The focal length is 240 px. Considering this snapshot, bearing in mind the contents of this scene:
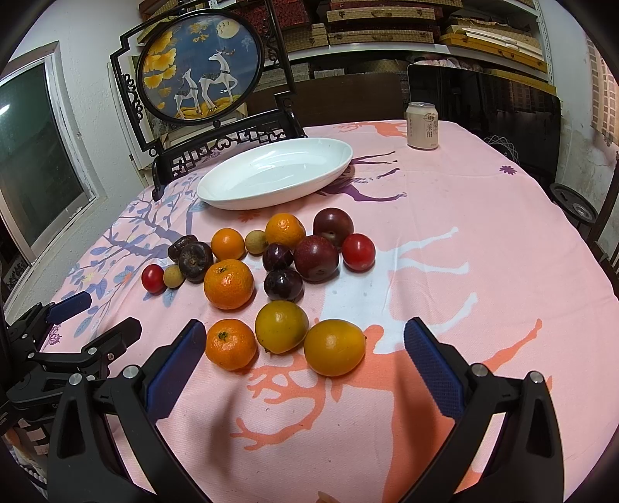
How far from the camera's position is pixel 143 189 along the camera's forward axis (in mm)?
1232

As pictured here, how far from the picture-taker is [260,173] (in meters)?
0.410

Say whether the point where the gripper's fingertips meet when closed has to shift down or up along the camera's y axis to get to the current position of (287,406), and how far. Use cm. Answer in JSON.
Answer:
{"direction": "down", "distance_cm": 6.1}

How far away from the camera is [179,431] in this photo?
11.5 centimetres

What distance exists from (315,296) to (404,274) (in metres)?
0.077

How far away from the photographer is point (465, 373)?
6.3 centimetres

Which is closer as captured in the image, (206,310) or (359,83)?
(206,310)

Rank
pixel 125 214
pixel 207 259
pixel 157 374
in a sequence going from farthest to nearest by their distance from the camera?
1. pixel 125 214
2. pixel 207 259
3. pixel 157 374

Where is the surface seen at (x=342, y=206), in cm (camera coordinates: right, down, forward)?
(4.4, -5.7, 28.7)

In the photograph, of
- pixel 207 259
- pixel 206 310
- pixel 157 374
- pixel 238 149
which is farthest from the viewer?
pixel 238 149

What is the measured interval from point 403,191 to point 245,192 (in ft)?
0.765

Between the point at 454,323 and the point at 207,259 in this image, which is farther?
the point at 207,259

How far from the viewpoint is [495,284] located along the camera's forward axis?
0.155m

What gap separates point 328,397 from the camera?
0.130m

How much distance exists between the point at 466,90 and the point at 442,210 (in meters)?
2.662

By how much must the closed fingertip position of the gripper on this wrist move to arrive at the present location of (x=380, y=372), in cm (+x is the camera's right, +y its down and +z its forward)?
(4.7, 4.1, 0.6)

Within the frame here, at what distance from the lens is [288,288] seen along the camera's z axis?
182 mm

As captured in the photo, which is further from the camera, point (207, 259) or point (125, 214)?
point (125, 214)

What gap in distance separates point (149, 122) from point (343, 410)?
1778 mm

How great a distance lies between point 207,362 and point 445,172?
0.384 m

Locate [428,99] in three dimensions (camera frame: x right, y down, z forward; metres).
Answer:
(0.562, -0.709, 0.827)

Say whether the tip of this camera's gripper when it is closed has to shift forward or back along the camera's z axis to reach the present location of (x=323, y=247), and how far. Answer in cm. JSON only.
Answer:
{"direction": "forward", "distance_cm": 6.0}

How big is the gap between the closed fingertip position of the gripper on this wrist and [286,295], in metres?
0.055

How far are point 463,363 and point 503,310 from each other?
4.66 inches

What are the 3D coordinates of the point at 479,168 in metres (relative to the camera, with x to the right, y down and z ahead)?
(0.286, -0.139, 0.298)

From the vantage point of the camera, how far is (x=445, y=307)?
0.515 feet

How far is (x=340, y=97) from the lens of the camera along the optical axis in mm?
1005
